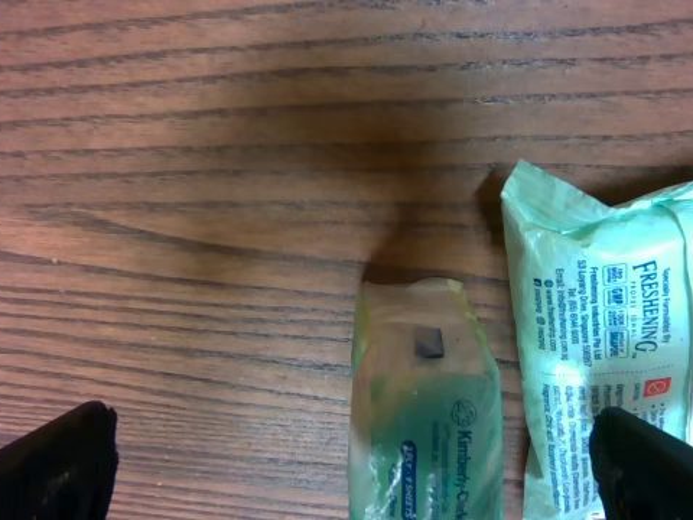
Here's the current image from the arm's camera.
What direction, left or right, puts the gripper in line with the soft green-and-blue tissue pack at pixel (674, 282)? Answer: To bring the tool in line with the soft green-and-blue tissue pack at pixel (674, 282), nudge it right.
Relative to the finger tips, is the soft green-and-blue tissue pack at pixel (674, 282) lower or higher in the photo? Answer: The soft green-and-blue tissue pack at pixel (674, 282) is higher in the photo.
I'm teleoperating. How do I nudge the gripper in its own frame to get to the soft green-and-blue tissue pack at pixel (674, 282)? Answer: The TCP reaches the soft green-and-blue tissue pack at pixel (674, 282) after a tool-frame translation of 5.8 cm right, 3.1 cm up and 0.6 cm forward.
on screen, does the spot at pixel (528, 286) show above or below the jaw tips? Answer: In the image, the spot at pixel (528, 286) is above the jaw tips.
